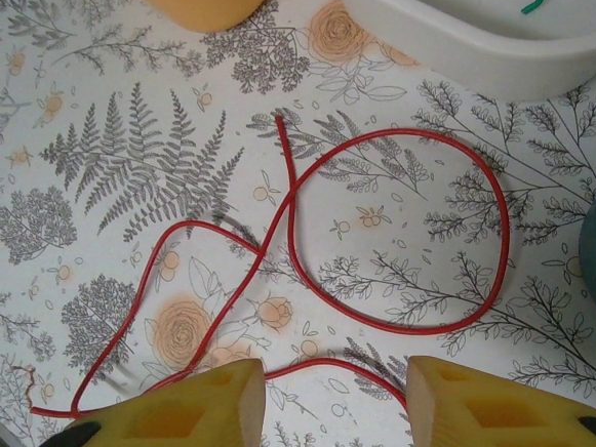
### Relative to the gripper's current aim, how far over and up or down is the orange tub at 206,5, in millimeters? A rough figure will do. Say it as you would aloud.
left by sixty-seven millimetres, then up by eighty-nine millimetres

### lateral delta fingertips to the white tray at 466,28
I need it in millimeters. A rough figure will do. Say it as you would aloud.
right by forty-six millimetres

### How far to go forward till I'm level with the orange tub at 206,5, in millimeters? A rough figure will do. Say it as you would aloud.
one hundred seventy-seven millimetres

